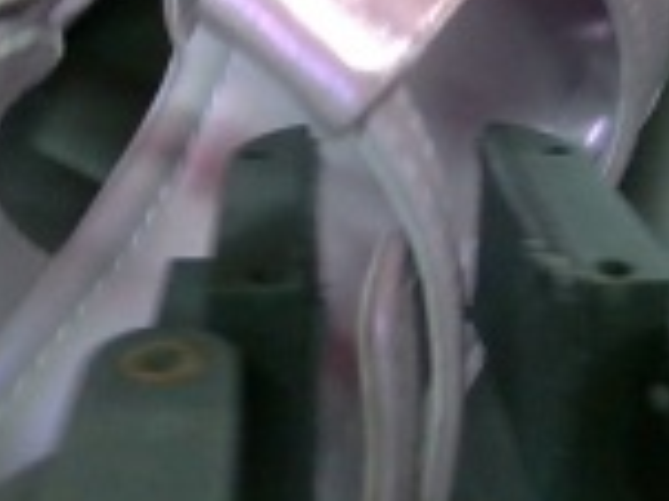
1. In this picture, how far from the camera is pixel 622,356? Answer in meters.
0.081 meters.
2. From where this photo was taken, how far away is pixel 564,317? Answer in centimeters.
8.1 centimeters.
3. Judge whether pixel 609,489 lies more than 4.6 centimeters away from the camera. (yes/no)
Yes.
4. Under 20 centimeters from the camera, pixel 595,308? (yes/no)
Yes.
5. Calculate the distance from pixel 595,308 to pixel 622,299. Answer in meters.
0.002 meters.
